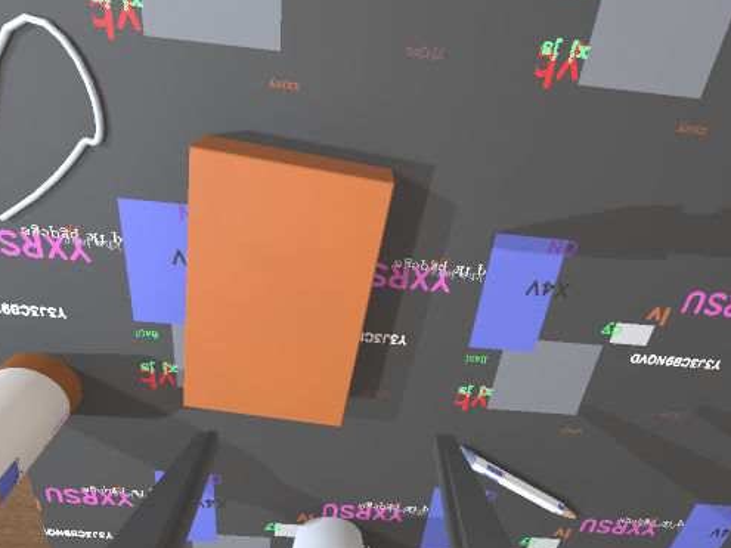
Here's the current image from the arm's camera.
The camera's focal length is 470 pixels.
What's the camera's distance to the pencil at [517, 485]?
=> approx. 34.2 cm
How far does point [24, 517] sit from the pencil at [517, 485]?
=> approx. 158.3 cm
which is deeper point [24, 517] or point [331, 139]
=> point [24, 517]
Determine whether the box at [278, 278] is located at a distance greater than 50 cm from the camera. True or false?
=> false
